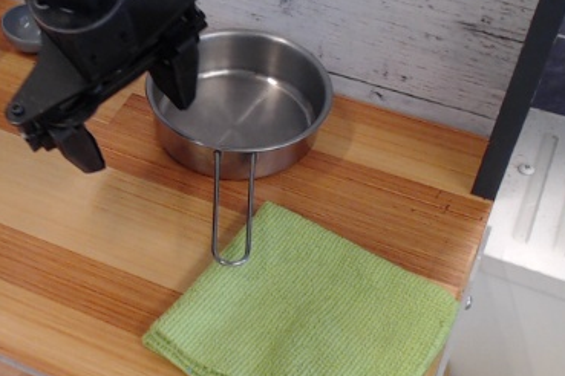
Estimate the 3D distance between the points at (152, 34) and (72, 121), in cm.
5.3
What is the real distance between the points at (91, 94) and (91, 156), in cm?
3.4
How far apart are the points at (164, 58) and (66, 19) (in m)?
0.097
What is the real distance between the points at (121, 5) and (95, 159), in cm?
10.2
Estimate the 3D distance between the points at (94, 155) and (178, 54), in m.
0.063
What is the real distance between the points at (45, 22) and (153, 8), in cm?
6.6
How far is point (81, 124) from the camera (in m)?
0.416
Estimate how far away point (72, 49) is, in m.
0.387
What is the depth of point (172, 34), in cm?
42.5
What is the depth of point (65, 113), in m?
0.420
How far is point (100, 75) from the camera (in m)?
0.403
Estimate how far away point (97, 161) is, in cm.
45.0
